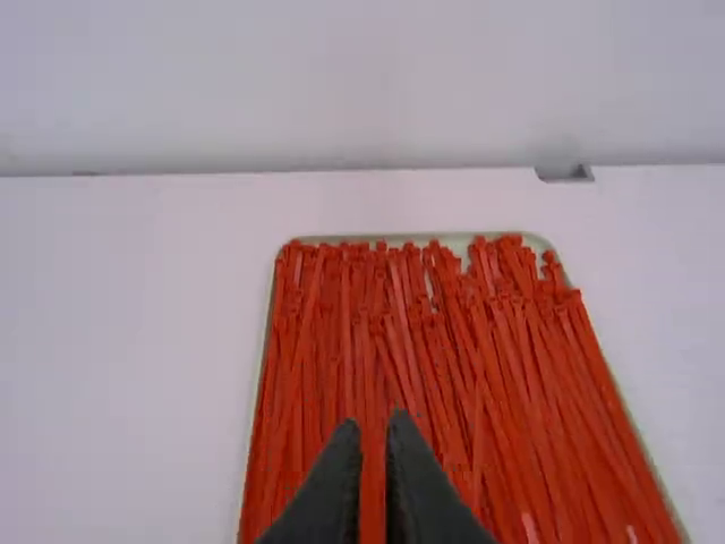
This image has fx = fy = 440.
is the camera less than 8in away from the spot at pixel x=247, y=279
No

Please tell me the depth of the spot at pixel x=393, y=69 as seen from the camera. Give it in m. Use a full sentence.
The range from the camera to the spot at pixel x=393, y=69 is 0.461m.

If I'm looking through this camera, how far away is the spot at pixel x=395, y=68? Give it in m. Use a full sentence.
The spot at pixel x=395, y=68 has a depth from the camera of 0.460m.

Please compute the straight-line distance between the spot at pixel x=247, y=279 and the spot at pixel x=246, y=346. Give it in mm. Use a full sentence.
Measured in 3D, the distance from the spot at pixel x=247, y=279 to the spot at pixel x=246, y=346 is 73mm.

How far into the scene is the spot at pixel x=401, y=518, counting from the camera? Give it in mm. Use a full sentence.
From the viewpoint of this photo, the spot at pixel x=401, y=518 is 64mm away.

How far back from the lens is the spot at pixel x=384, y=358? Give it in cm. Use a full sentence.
From the viewpoint of this photo, the spot at pixel x=384, y=358 is 33.2cm away.

